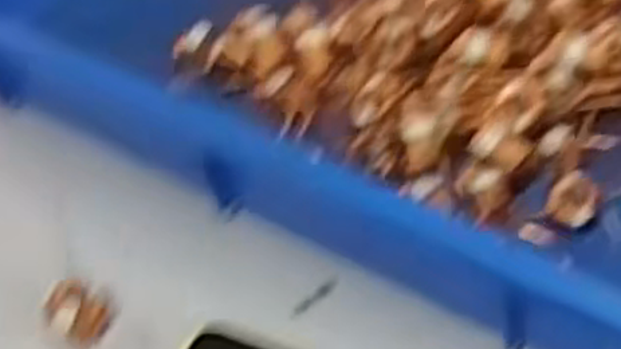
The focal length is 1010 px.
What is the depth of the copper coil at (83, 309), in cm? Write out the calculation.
Opposite edges: (46, 297), (109, 329)
Physical size ≈ 3.0 cm
Size in the image = √((109 − 46)² + (329 − 297)²) = 71 px
Distance = focal length × physical size / size in the image = 1010 × 3.0 / 71 = 42.7 cm
